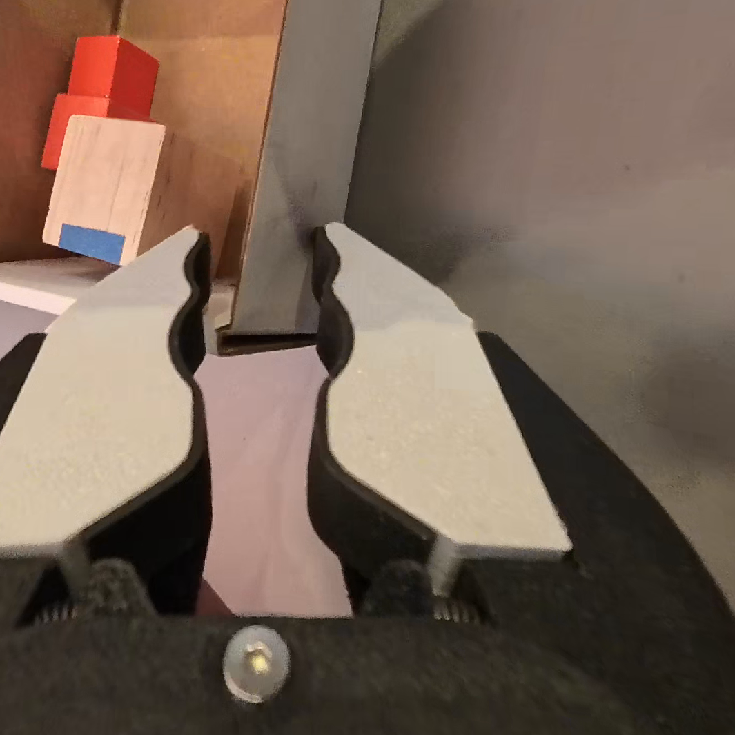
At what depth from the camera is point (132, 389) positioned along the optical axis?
7.8cm

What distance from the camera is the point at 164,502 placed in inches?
2.69

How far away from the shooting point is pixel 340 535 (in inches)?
3.05

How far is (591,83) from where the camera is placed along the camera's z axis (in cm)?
13.5

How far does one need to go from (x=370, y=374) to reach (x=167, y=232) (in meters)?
0.085

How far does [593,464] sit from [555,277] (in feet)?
0.236

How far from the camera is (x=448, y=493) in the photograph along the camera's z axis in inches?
2.91

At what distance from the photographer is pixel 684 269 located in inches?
5.28

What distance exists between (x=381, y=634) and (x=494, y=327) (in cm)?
10.2

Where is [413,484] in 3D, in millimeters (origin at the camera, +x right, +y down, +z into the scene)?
(5, 13, 74)

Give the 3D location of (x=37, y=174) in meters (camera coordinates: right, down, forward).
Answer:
(-0.111, -0.065, 0.163)

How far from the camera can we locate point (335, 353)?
10.0cm

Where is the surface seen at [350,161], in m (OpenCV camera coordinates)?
(-0.005, -0.058, 0.150)

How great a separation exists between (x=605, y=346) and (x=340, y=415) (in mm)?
84

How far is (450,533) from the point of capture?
70 mm

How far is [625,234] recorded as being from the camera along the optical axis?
0.137 metres
